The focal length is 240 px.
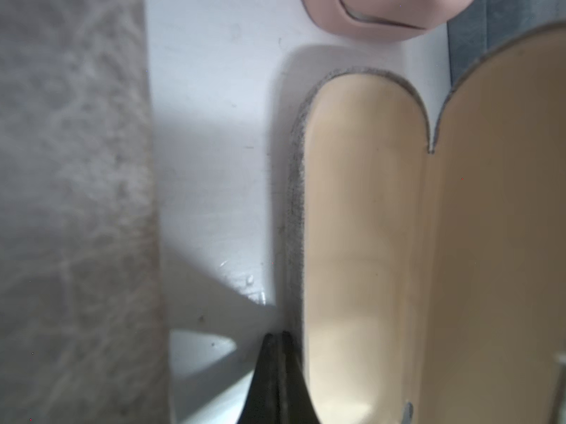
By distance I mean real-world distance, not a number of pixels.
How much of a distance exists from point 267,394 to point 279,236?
46mm

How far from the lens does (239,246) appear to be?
0.084m

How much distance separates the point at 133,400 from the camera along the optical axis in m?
0.042

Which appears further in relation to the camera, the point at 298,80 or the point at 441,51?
the point at 441,51

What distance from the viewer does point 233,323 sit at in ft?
0.286

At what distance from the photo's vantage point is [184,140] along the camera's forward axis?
0.068 meters

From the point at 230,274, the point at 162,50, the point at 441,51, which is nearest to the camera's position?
the point at 162,50

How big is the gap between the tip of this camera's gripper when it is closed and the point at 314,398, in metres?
0.026

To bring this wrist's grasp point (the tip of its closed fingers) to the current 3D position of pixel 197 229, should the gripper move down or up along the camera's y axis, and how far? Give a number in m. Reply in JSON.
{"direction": "up", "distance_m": 0.043}

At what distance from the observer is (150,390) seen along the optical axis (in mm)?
43

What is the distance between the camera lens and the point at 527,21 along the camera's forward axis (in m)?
0.111

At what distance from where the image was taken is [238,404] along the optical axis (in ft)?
0.307

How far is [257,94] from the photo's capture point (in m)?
0.077

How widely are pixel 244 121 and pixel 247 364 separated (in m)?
0.085

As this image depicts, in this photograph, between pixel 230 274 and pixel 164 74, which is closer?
pixel 164 74

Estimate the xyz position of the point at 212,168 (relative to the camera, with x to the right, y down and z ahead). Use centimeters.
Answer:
(-2.2, -1.3, 7.4)

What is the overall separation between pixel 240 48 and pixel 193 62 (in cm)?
1.6

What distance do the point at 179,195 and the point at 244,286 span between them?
3.9 cm

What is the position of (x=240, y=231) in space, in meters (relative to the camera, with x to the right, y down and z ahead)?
(-0.015, 0.006, 0.083)

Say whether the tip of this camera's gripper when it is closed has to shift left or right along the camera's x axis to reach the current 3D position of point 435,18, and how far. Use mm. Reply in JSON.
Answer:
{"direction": "right", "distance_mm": 59}

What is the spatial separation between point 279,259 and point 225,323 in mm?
29

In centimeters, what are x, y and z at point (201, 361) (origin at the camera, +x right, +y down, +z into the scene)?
(-2.9, 4.9, 8.3)

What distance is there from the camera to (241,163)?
0.257ft

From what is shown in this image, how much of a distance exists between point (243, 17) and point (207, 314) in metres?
0.090

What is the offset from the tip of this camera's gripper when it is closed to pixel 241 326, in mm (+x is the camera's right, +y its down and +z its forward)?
(-12, -9, -7)

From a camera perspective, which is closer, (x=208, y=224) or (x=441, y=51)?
(x=208, y=224)

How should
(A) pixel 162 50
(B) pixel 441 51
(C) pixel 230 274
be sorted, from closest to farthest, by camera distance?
(A) pixel 162 50 < (C) pixel 230 274 < (B) pixel 441 51
